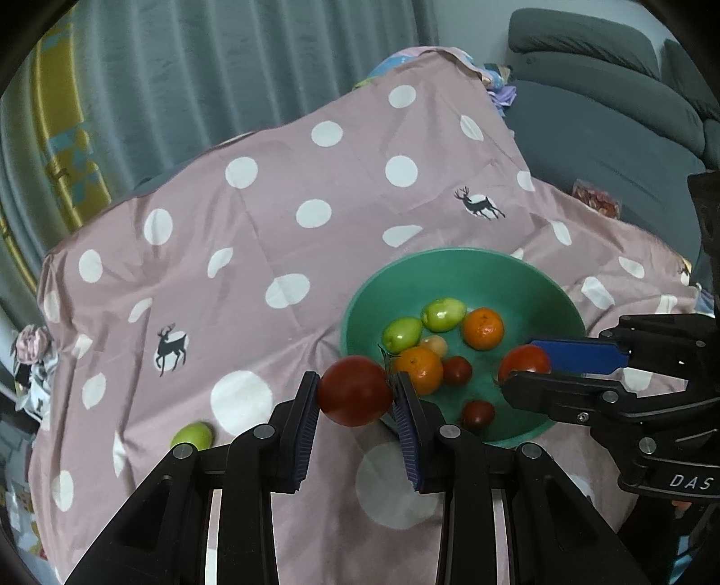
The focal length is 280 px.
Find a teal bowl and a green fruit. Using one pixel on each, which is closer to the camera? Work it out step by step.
Teal bowl: at (533, 307), depth ≈ 24.1 cm
Green fruit: at (441, 315), depth ≈ 27.6 cm
Comparison: 24.1 < 27.6
Answer: teal bowl
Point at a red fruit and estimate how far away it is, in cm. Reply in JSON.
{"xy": [353, 390], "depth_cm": 9.9}
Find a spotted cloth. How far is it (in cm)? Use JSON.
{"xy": [253, 250], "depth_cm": 45.9}
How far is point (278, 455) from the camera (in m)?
0.072
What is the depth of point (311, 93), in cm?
80.4
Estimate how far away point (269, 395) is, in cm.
26.5
